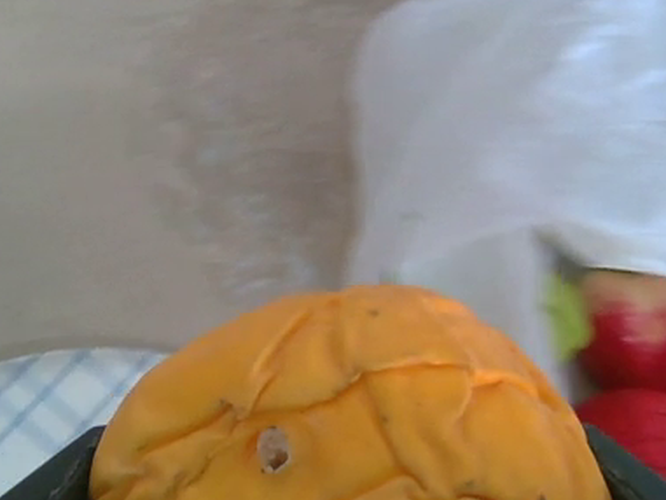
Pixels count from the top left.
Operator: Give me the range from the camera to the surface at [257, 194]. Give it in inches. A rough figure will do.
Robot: 13 inches
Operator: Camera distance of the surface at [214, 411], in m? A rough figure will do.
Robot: 0.08 meters
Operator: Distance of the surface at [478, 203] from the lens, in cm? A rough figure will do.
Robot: 17 centimeters
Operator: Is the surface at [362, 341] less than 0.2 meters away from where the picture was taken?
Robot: Yes
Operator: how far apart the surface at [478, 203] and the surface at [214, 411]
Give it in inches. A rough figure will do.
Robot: 4 inches
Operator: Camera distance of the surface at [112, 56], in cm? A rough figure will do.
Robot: 34 centimeters
